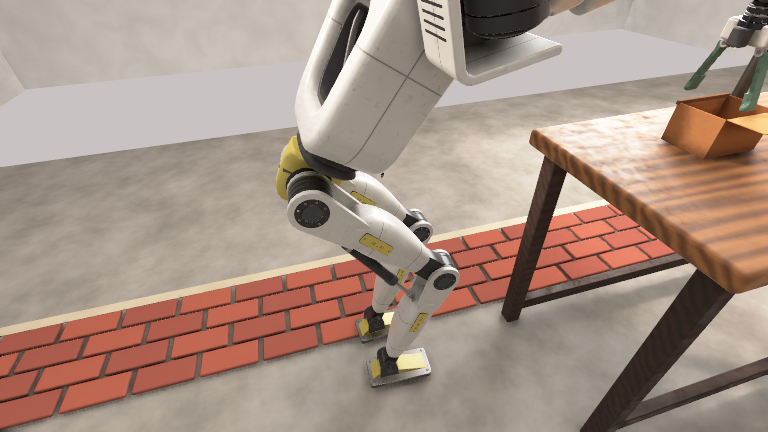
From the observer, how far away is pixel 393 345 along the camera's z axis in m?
1.179

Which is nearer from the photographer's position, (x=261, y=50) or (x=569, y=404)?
(x=569, y=404)

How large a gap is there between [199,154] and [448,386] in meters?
2.439

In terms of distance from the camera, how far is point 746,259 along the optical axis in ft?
1.979

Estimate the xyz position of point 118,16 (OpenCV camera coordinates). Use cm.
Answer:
(-293.4, -220.5, 396.8)

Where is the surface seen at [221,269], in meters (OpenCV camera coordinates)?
(-0.799, 0.263, 1.766)

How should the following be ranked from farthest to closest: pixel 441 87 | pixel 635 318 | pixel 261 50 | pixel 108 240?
pixel 261 50 > pixel 108 240 > pixel 635 318 > pixel 441 87

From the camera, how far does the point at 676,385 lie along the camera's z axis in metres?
1.259

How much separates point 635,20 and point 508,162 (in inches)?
195.28

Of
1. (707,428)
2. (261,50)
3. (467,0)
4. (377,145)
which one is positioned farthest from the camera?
(261,50)

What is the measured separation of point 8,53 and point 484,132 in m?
5.106

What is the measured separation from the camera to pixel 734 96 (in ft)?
3.255

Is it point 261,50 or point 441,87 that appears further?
point 261,50

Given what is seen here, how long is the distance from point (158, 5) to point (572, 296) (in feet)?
16.201

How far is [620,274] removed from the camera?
1525 millimetres

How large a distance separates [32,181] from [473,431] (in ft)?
10.395

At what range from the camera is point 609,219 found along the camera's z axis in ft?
6.431

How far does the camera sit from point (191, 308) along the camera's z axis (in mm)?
1560

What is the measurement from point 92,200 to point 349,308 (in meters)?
1.921

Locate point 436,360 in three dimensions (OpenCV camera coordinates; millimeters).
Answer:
(198, 546, 1357)

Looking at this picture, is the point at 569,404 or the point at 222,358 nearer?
the point at 569,404

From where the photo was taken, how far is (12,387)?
4.267 feet

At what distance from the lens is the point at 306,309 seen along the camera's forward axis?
1.539 m
